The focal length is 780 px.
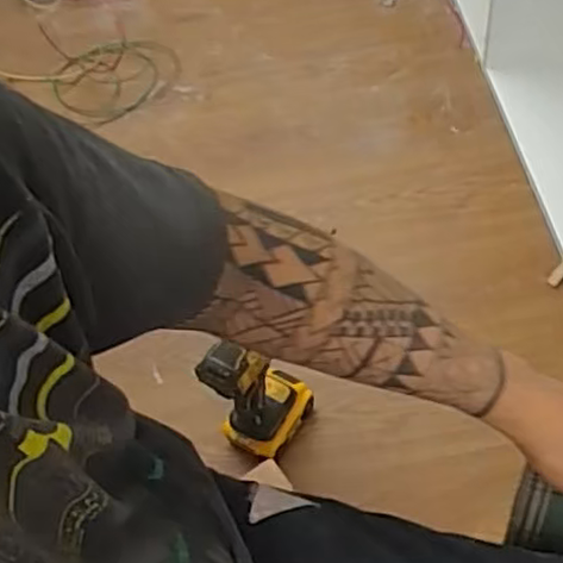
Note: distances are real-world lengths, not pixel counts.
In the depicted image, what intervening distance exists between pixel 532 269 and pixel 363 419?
1.168 feet

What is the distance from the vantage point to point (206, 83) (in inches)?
55.62

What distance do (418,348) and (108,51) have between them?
1180 millimetres

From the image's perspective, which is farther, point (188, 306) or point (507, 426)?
point (507, 426)

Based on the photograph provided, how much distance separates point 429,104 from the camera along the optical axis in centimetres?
135.4

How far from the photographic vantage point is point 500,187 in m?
1.259

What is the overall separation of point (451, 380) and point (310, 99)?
97.8 centimetres

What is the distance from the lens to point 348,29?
4.863ft

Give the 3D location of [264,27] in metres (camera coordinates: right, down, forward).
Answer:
(-0.030, -0.489, 1.512)

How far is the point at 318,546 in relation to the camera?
1.640 feet

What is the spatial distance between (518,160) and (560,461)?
2.780 feet

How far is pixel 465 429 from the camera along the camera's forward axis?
1041 millimetres

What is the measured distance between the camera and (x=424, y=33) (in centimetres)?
146.2

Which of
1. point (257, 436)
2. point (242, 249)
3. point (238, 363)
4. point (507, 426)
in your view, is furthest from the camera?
point (257, 436)

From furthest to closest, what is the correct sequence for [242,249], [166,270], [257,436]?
1. [257,436]
2. [242,249]
3. [166,270]

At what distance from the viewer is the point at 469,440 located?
1.032m

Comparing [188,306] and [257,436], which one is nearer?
[188,306]

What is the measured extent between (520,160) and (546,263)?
0.707 feet

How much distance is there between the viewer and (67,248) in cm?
32.1

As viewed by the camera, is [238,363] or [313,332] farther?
[238,363]

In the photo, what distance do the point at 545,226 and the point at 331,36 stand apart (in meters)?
0.567

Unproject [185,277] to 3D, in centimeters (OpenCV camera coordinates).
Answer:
(-5.0, -0.2, 42.0)

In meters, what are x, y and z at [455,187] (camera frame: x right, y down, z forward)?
(0.288, -0.156, 1.269)
